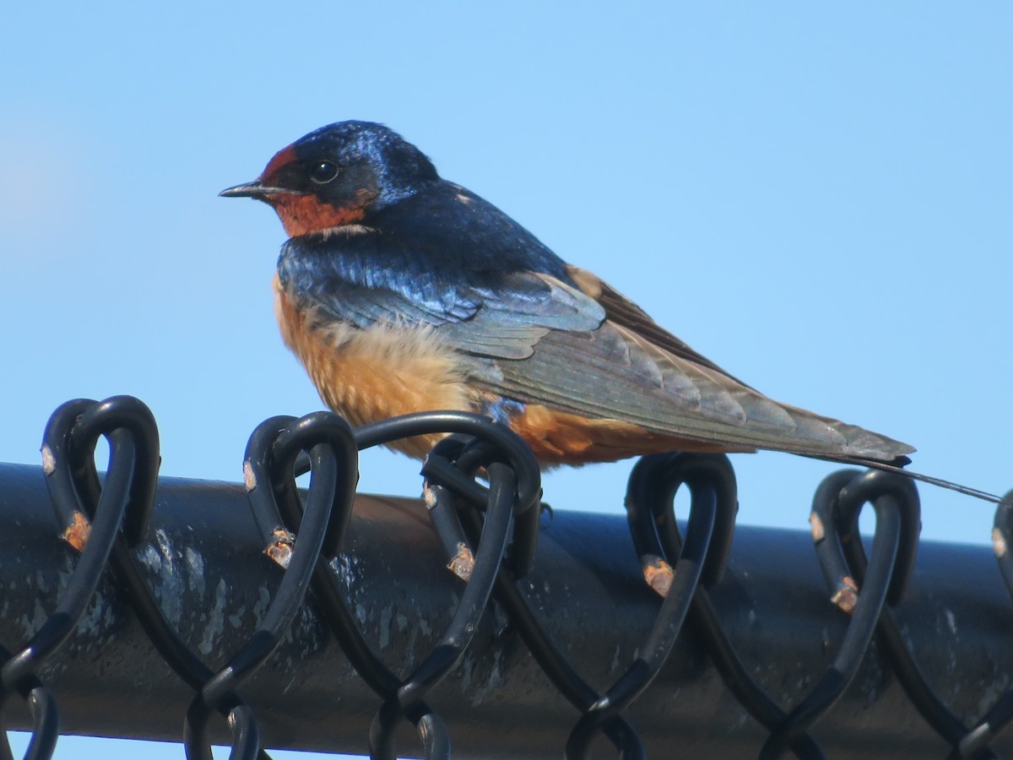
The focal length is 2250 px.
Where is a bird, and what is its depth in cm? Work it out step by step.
Location: (493, 321)
Edge pixels: (219, 193), (931, 480)
Apparent size = √((931 − 219)² + (480 − 193)²) = 768 px
Actual size ≈ 14.0 cm
Distance from the camera = focal length × actual size / apparent size = 2250 × 14.0 / 768 = 41.0 cm
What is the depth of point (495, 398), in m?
0.40
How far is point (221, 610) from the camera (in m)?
0.23
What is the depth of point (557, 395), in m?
0.39
